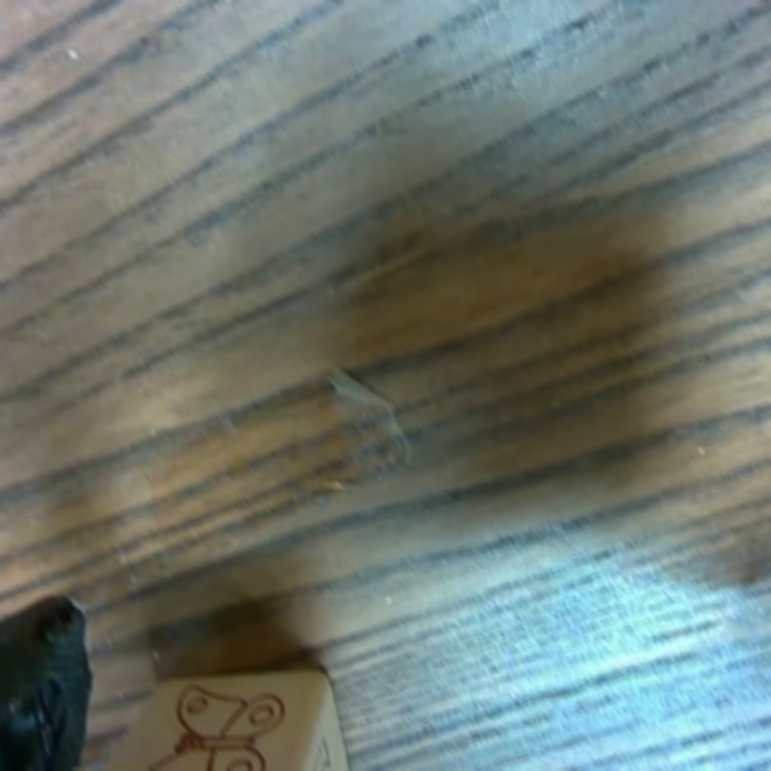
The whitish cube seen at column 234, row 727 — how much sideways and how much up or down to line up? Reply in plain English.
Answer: Go 3.2 cm to the left and 2.0 cm down.
